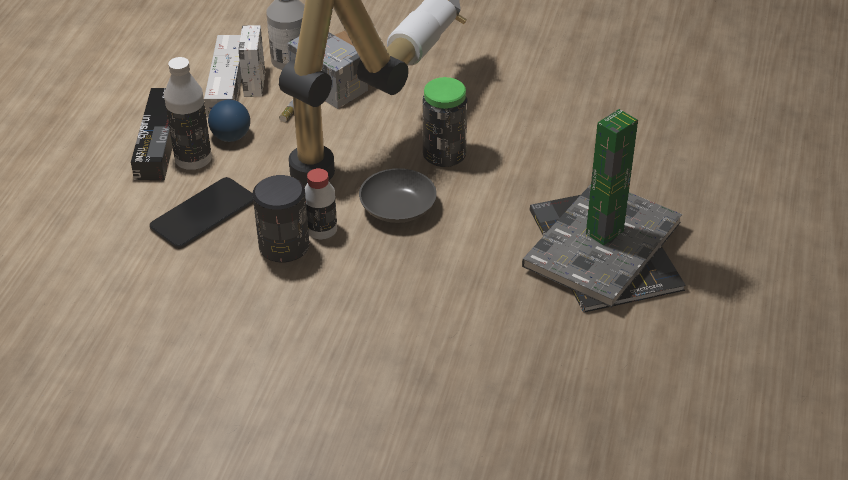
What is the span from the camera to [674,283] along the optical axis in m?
1.917

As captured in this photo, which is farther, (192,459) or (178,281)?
(178,281)

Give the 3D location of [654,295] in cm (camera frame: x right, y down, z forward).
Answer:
(32.4, 7.8, 191.3)

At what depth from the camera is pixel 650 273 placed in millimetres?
1932

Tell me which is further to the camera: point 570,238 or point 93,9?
point 93,9

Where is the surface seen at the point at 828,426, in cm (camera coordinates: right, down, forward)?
(51.8, 23.9, 174.1)

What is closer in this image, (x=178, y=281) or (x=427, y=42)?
(x=178, y=281)

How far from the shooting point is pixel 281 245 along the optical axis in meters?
1.938

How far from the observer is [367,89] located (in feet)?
7.432

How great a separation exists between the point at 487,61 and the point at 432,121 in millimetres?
311

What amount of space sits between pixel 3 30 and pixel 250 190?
64.5 centimetres

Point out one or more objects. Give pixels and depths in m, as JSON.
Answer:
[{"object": "box", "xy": [153, 140], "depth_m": 2.114}, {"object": "phone", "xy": [202, 212], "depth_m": 2.035}]

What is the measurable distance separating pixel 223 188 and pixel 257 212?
179mm

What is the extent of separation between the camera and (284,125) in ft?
7.222

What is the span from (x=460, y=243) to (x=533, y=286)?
0.136 metres

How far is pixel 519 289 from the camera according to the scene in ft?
6.315

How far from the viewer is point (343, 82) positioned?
220.9cm

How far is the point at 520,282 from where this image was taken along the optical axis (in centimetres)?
193.5
